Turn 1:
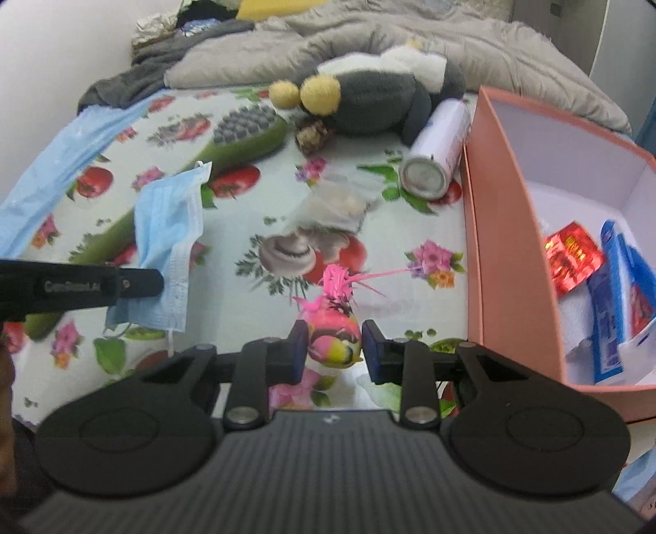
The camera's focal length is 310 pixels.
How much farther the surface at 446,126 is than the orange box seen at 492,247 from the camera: 135 millimetres.
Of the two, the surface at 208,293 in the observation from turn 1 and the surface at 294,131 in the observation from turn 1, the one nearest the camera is the surface at 208,293 in the observation from turn 1.
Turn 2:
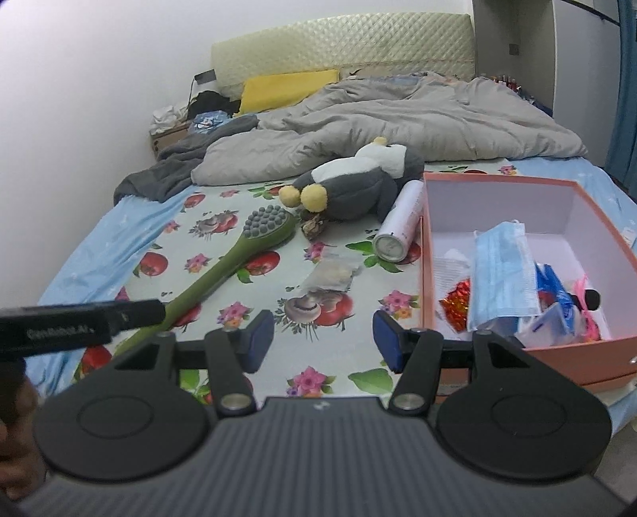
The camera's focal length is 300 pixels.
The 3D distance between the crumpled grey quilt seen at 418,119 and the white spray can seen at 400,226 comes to 449 millimetres.
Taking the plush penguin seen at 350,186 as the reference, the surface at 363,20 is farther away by 994 millimetres.
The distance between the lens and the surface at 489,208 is 465 millimetres.
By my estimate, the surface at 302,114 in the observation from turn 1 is 453 millimetres from the camera.
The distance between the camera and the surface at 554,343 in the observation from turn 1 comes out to 103 millimetres.
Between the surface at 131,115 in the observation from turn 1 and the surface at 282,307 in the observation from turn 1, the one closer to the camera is the surface at 282,307 in the observation from turn 1.
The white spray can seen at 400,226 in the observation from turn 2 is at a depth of 471 millimetres.
